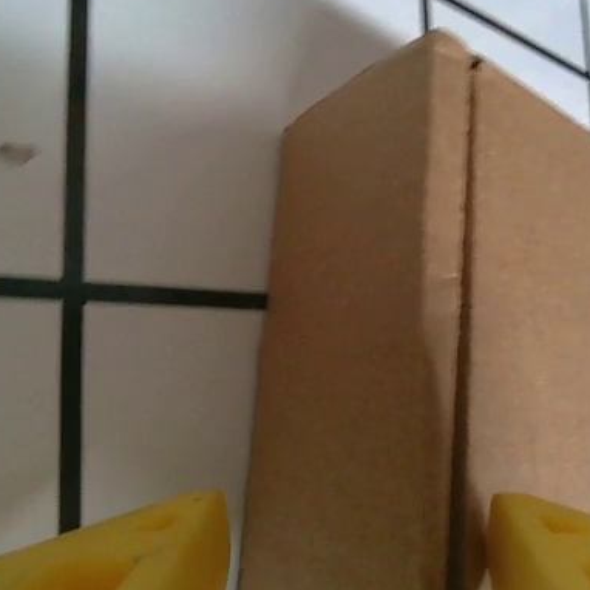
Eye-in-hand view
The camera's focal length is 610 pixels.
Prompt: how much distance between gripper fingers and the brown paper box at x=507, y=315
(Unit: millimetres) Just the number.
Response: 42

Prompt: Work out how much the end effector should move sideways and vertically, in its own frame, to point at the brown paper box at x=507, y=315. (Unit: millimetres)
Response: 26 right, 24 up

